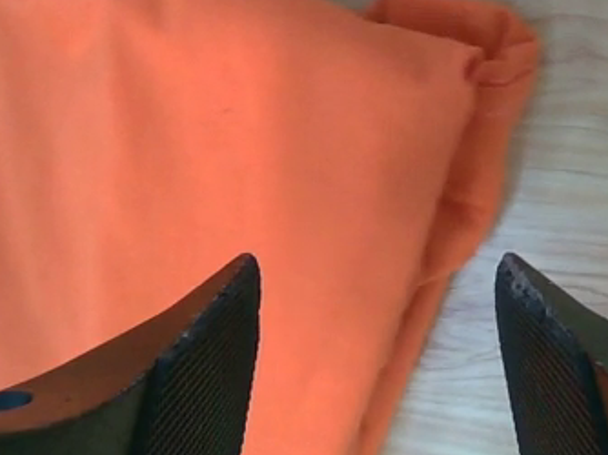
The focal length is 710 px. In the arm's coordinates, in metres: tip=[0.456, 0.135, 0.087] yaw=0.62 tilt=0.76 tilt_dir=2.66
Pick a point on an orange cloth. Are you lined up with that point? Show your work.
Orange cloth: at (119, 111)
Going straight down, the gripper lands at: (449, 223)
Error right in the picture ~ -0.094 m
Error up in the picture ~ 0.028 m
Picture right, in the arm's axes = (cos(yaw), sin(yaw)) = (cos(0.62), sin(0.62)) = (0.814, 0.581)
Picture up, in the arm's axes = (-sin(yaw), cos(yaw)) = (-0.581, 0.814)
Move = error right * picture right + error up * picture up = -0.094 * (0.814, 0.581) + 0.028 * (-0.581, 0.814) = (-0.093, -0.032) m
Target = tip + move = (0.456, 0.135) + (-0.093, -0.032) = (0.363, 0.103) m
Distance to move = sqrt((-0.093)**2 + (-0.032)**2) = 0.098 m
Lined up (within 0.02 m)? 0.098 >= 0.02, so no
